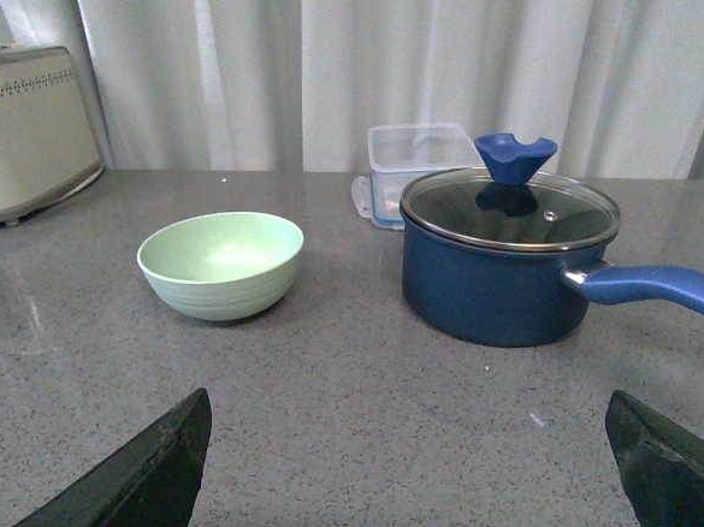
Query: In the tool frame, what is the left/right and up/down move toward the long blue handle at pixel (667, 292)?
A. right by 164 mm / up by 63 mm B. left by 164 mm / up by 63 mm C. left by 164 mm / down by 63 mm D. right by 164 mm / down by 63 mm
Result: D
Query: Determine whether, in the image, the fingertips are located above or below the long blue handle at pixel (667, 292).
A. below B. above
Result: A
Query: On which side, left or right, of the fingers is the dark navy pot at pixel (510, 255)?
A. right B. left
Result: A
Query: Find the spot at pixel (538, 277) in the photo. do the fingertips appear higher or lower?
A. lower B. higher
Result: A
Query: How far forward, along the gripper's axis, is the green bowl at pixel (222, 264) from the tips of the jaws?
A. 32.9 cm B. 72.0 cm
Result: A
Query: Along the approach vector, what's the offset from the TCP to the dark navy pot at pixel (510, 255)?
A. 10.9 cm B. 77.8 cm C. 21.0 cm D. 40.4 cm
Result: C
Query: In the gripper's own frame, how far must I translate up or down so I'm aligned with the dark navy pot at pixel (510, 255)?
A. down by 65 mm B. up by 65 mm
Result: A
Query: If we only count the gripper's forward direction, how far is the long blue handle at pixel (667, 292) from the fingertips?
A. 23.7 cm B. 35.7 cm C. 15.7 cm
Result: C
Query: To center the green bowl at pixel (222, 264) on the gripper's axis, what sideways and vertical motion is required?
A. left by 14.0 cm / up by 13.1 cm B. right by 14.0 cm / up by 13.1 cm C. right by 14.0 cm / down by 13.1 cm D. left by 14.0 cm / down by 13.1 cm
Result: D
